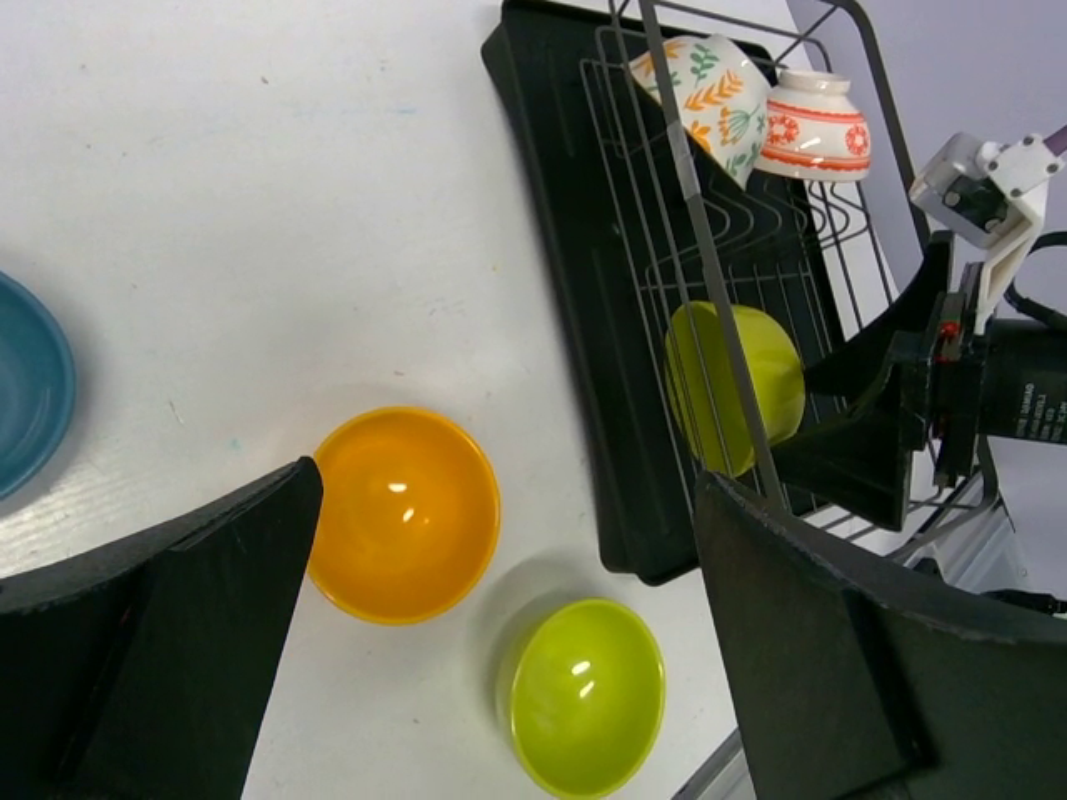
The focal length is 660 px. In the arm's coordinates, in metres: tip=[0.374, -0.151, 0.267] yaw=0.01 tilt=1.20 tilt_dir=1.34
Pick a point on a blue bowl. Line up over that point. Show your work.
Blue bowl: at (39, 379)
Going straight down, the gripper lands at: (284, 529)
Error right in the picture: about -0.119 m
Error up in the picture: about 0.061 m
Picture right, in the arm's axes = (cos(yaw), sin(yaw)) = (cos(0.01), sin(0.01)) = (1.000, 0.010)
Picture up, in the arm's axes = (-sin(yaw), cos(yaw)) = (-0.010, 1.000)
Move = error right * picture right + error up * picture up = -0.119 * (1.000, 0.010) + 0.061 * (-0.010, 1.000) = (-0.120, 0.060) m
Goal = tip + move = (0.374, -0.151) + (-0.120, 0.060) = (0.254, -0.091) m
Length of the move = sqrt((-0.120)^2 + 0.060^2) = 0.134 m
Lined up before the move (within 0.02 m)? 0.134 >= 0.02, so no
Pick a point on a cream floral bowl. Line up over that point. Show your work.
Cream floral bowl: at (721, 90)
Going straight down, the gripper lands at: (284, 529)
Error right in the picture: about 0.197 m
Error up in the picture: about 0.263 m
Picture right, in the arm's axes = (cos(yaw), sin(yaw)) = (cos(0.01), sin(0.01)) = (1.000, 0.010)
Picture up, in the arm's axes = (-sin(yaw), cos(yaw)) = (-0.010, 1.000)
Move = error right * picture right + error up * picture up = 0.197 * (1.000, 0.010) + 0.263 * (-0.010, 1.000) = (0.194, 0.265) m
Goal = tip + move = (0.374, -0.151) + (0.194, 0.265) = (0.568, 0.114) m
Length of the move = sqrt(0.194^2 + 0.265^2) = 0.328 m
Lined up before the move (within 0.02 m)? 0.328 >= 0.02, so no
